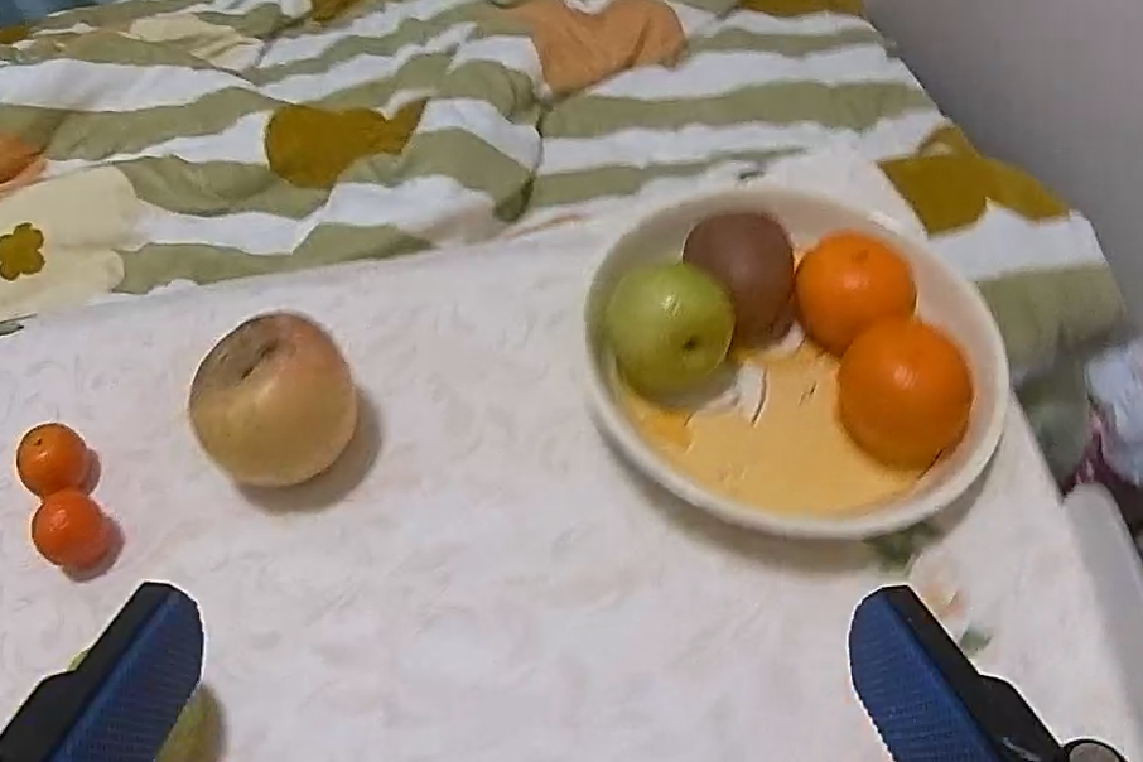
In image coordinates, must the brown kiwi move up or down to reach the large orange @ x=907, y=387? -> Down.
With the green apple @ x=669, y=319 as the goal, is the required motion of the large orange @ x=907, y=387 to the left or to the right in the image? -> Left.
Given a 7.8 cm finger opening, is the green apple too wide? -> No.
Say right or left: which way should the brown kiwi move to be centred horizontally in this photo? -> Left.
